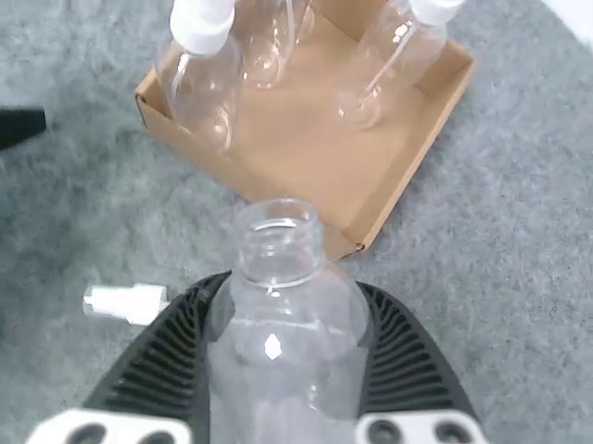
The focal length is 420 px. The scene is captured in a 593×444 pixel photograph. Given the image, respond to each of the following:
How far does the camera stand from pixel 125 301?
0.258 metres

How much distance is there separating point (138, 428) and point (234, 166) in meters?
0.198

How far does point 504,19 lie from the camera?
369mm

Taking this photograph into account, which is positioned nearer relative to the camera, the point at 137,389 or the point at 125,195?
the point at 137,389

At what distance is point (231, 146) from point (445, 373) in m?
0.231

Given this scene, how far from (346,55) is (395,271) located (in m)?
0.173

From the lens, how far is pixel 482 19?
1.198 ft

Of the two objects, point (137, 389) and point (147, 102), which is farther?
point (147, 102)

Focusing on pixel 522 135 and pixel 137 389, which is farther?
pixel 522 135

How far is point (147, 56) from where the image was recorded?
0.992 ft

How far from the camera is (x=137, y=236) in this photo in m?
0.268

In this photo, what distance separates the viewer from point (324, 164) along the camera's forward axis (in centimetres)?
30.5

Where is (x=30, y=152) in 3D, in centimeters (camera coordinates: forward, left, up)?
(27.1, 16.9, 4.4)

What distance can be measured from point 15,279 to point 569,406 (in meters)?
0.378

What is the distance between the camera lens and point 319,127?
12.23 inches

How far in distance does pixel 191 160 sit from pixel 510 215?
0.243m

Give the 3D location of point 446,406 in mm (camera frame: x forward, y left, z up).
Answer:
(83, -30, -37)

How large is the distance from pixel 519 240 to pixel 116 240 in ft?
0.949

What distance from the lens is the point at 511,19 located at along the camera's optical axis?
0.370 meters

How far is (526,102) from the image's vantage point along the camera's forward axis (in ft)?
1.159

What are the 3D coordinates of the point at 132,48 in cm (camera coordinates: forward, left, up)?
(30.1, 11.5, 12.3)
